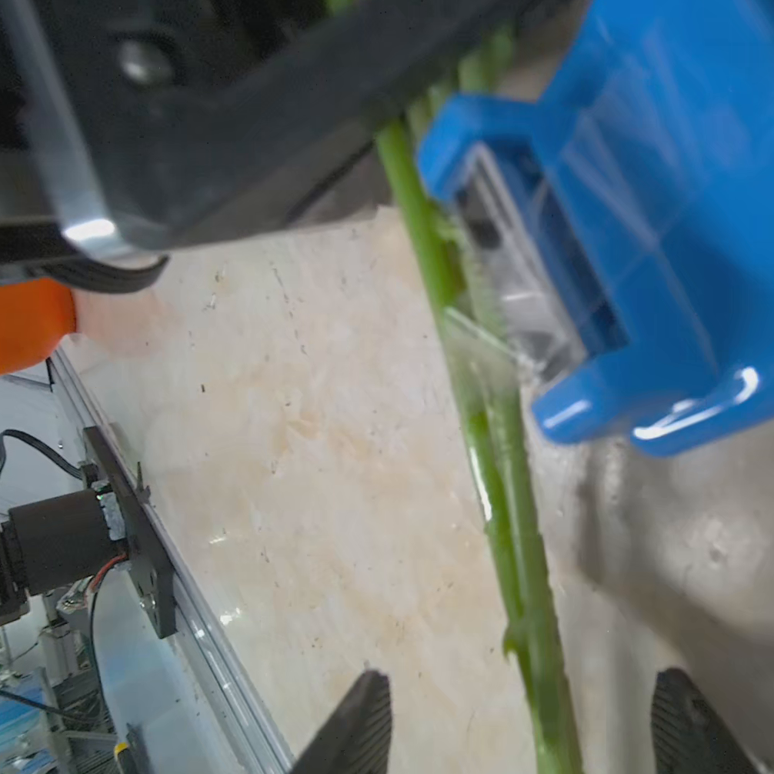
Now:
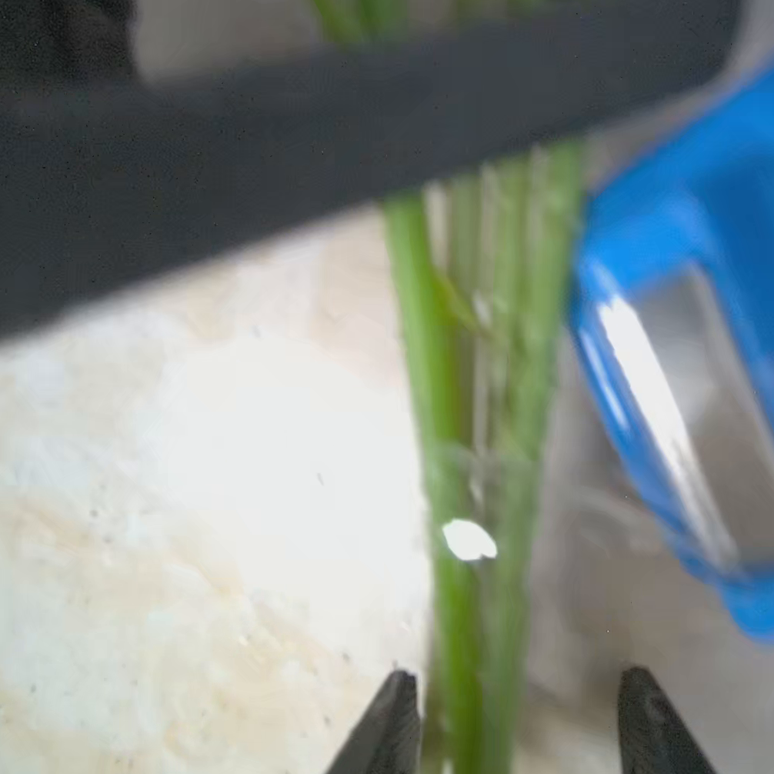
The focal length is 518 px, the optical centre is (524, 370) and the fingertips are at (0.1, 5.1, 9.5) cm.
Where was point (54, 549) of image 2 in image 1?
[356, 461]
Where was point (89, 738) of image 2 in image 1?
[382, 604]
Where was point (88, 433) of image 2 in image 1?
[365, 375]
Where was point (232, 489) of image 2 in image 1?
[439, 403]
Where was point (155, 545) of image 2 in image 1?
[403, 453]
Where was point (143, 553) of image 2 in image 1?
[398, 460]
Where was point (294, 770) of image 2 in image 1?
[495, 646]
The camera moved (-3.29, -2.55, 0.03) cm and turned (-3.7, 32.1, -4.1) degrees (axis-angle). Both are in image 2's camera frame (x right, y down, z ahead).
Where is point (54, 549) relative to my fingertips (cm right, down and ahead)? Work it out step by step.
Match in image 1: (356, 461)
Lens distortion: small
Corrected for the turn = (356, 461) rotated by (3.7, -32.1, 4.1) degrees = (-99, 429)
Shift in x = -99 − 54 = -153 px
Pixels from centre = -99 − 524 = -623 px
Depth = (focal length × move right − pixels from centre × move ahead) ÷ shift = (518 × (-3.29) − (-623) × 0.03) ÷ (-153) = (-1704.22 − (-18.69)) ÷ (-153) = -1685.53 ÷ (-153) = 11.0 cm
Right of the camera ≈ -10.0 cm
Down from the camera ≈ 3.5 cm
From the fingertips = (right, down, depth) − fingertips = (-10.0, 3.5, 11.0) − (0.1, 5.1, 9.5) = (-10.1, -1.6, 1.5) cm
Would closing now pinch that exact spot? no
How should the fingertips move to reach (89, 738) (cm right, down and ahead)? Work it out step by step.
Match in image 1: (382, 604)
Lens distortion: small
Corrected for the turn = (382, 604) rotated by (3.7, -32.1, 4.1) degrees = (-52, 626)
Shift in x = -52 − 89 = -141 px
Pixels from centre = -52 − 524 = -576 px
Depth = (focal length × move right − pixels from centre × move ahead) ÷ shift = (518 × (-3.29) − (-576) × 0.03) ÷ (-141) = (-1704.22 − (-17.28)) ÷ (-141) = -1686.94 ÷ (-141) = 12.0 cm
Right of the camera ≈ -10.1 cm
Down from the camera ≈ 8.0 cm
From the fingertips = (right, down, depth) − fingertips = (-10.1, 8.0, 12.0) − (0.1, 5.1, 9.5) = (-10.2, 2.9, 2.5) cm
Would closing now pinch that exact spot? no
